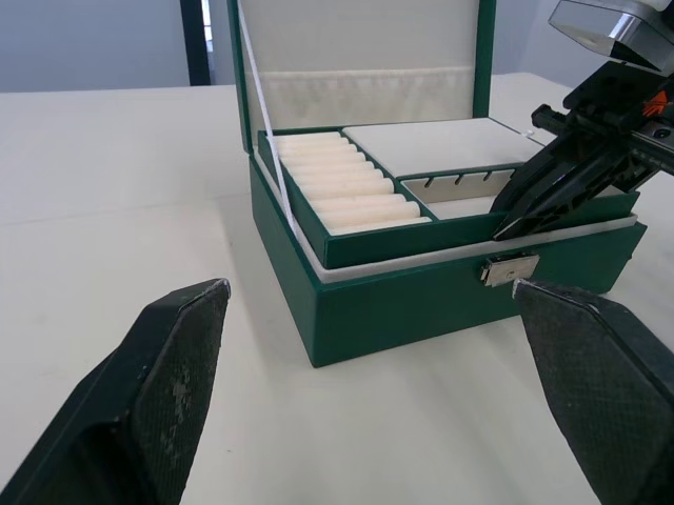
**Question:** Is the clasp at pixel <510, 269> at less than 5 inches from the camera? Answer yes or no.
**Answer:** No

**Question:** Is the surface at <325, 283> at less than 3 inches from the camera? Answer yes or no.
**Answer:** No

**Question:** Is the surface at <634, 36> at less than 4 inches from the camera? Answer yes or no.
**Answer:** No

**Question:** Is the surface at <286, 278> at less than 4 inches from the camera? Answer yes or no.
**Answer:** No

